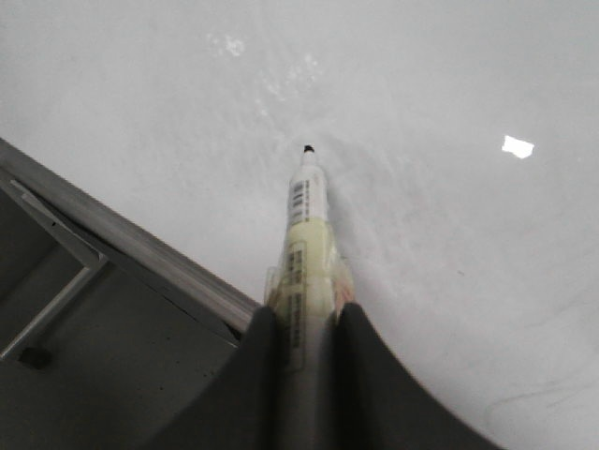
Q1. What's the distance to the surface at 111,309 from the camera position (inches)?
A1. Around 46.3in.

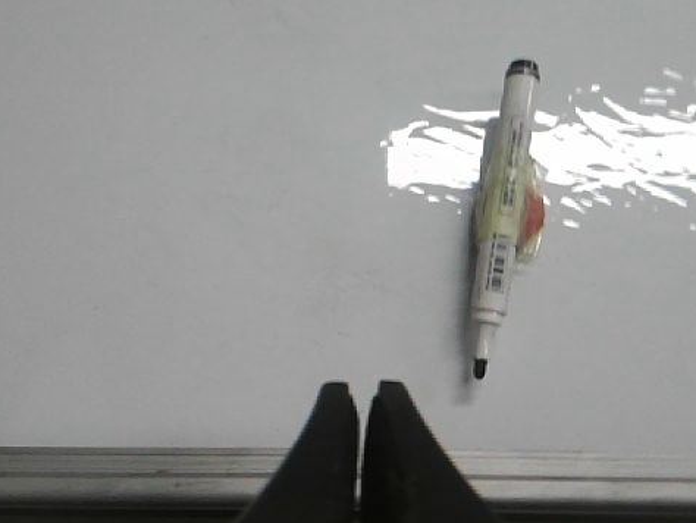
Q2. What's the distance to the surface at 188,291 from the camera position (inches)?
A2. Around 12.4in.

